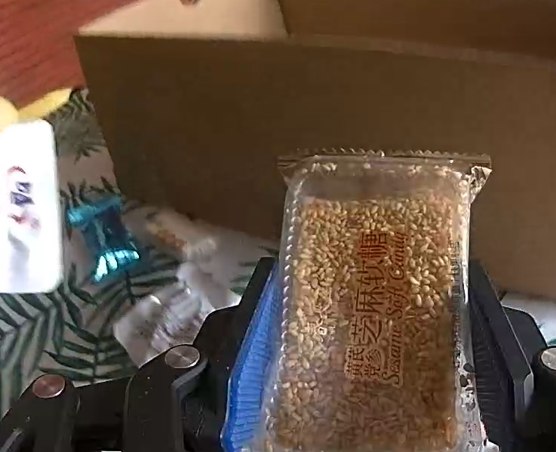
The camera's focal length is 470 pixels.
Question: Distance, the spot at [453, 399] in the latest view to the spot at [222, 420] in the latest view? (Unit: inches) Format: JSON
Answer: {"answer_in": 1.8}

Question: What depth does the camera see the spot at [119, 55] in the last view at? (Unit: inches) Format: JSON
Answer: {"answer_in": 8.9}

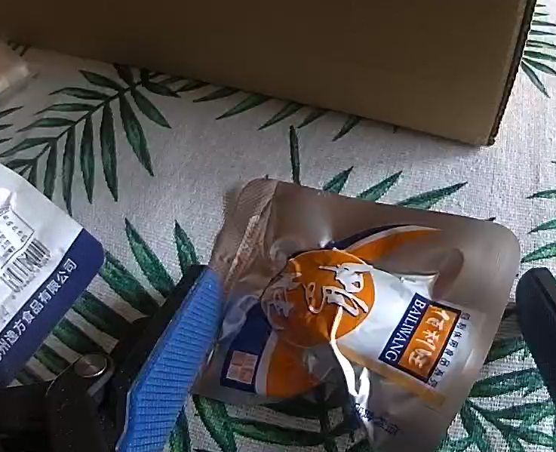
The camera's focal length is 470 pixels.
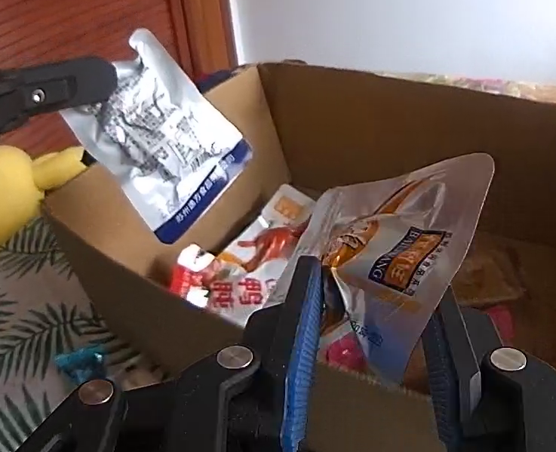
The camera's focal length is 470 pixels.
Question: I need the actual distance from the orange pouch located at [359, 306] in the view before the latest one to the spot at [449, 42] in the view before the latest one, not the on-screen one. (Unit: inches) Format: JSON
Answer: {"answer_in": 2.8}

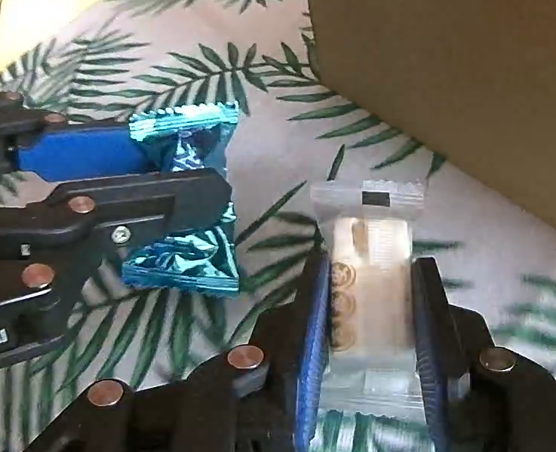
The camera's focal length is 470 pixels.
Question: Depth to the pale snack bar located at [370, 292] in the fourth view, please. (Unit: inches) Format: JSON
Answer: {"answer_in": 4.3}

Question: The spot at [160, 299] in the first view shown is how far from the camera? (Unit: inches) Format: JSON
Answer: {"answer_in": 8.6}

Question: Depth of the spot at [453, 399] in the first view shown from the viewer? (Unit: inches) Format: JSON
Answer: {"answer_in": 3.3}

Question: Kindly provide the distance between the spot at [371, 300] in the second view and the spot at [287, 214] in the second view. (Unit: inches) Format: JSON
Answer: {"answer_in": 1.6}

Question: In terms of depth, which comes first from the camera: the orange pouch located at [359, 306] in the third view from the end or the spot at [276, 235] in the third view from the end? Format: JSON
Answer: {"answer": "orange pouch located at [359, 306] in the third view from the end"}

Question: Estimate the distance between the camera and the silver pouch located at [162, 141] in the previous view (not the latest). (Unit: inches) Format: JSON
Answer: {"answer_in": 7.9}

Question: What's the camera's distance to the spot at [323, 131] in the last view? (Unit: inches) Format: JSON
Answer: {"answer_in": 7.1}

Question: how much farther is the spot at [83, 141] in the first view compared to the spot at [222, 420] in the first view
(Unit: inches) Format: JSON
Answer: {"answer_in": 12.7}

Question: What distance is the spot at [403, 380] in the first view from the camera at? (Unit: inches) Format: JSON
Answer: {"answer_in": 3.5}

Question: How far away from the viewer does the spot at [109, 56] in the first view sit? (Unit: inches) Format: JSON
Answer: {"answer_in": 9.1}

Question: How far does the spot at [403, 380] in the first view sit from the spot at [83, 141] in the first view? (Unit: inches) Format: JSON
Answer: {"answer_in": 14.9}

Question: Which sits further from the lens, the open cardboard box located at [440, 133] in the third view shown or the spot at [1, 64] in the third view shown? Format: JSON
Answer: {"answer": "spot at [1, 64] in the third view shown"}

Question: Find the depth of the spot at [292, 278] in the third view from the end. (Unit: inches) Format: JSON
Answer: {"answer_in": 4.3}

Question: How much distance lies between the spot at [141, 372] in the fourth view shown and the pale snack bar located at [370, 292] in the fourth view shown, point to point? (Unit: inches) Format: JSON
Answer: {"answer_in": 3.2}

